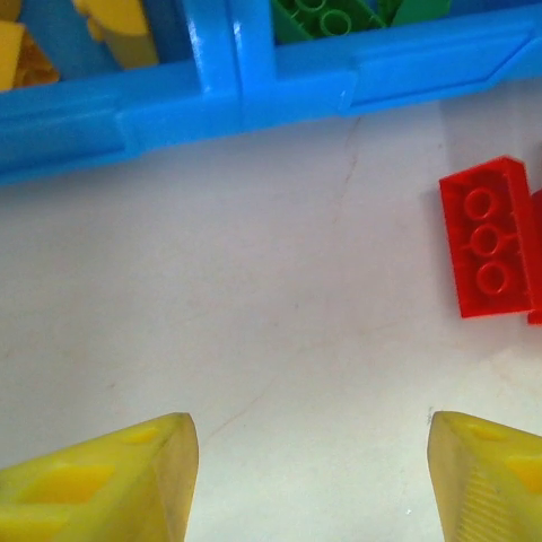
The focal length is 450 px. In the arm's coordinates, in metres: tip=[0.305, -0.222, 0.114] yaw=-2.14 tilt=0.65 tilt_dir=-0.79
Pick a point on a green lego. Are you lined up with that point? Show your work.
Green lego: pixel (298, 19)
Spot straight below the gripper: (276, 394)
Offset right in the picture ≈ 0.008 m
Offset up in the picture ≈ 0.160 m
Picture right, in the arm's axes = (cos(yaw), sin(yaw)) = (cos(-2.14), sin(-2.14)) = (-0.539, -0.842)
Picture up, in the arm's axes = (-sin(yaw), cos(yaw)) = (0.842, -0.539)
Move = offset right × picture right + offset up × picture up = 0.008 × (-0.539, -0.842) + 0.160 × (0.842, -0.539) = (0.130, -0.093) m
New position = tip + move = (0.305, -0.222) + (0.130, -0.093) = (0.435, -0.315) m
Distance to move = √(0.130² + (-0.093)²) = 0.160 m
Lined up (within 0.02 m)? 0.160 ≥ 0.02, so no
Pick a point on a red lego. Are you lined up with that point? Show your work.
Red lego: pixel (499, 270)
Spot straight below the gripper: (276, 394)
Offset right in the picture ≈ 0.091 m
Offset up in the picture ≈ 0.050 m
Picture right, in the arm's axes = (cos(yaw), sin(yaw)) = (cos(-2.14), sin(-2.14)) = (-0.539, -0.842)
Picture up, in the arm's axes = (-sin(yaw), cos(yaw)) = (0.842, -0.539)
Move = offset right × picture right + offset up × picture up = 0.091 × (-0.539, -0.842) + 0.050 × (0.842, -0.539) = (-0.007, -0.104) m
New position = tip + move = (0.305, -0.222) + (-0.007, -0.104) = (0.298, -0.326) m
Distance to move = √((-0.007)² + (-0.104)²) = 0.104 m
Lined up (within 0.02 m)? 0.104 ≥ 0.02, so no
